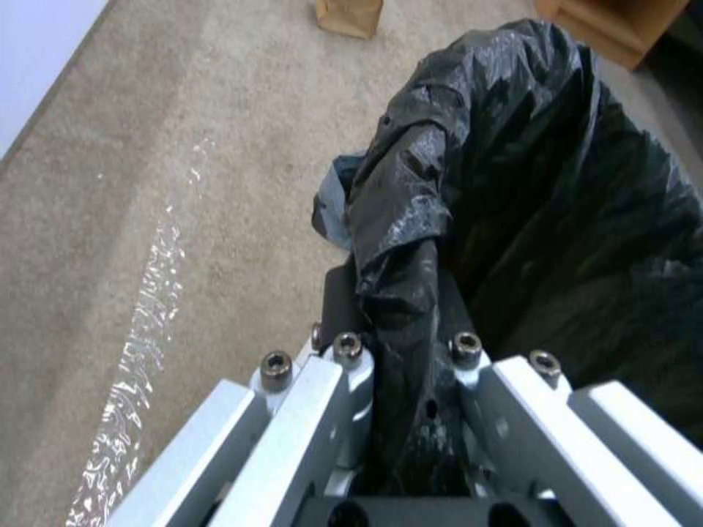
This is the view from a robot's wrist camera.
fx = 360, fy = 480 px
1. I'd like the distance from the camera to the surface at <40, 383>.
Its depth is about 36.5 cm.
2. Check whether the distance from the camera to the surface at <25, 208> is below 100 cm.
yep
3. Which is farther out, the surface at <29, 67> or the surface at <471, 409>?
The surface at <29, 67>.
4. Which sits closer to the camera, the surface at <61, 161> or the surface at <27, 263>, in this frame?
It's the surface at <27, 263>.
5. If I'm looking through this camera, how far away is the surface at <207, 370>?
42.4 cm from the camera.
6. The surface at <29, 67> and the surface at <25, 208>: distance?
About 13.7 cm apart.
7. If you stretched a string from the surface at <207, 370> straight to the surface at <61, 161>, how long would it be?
They're about 29.4 cm apart.
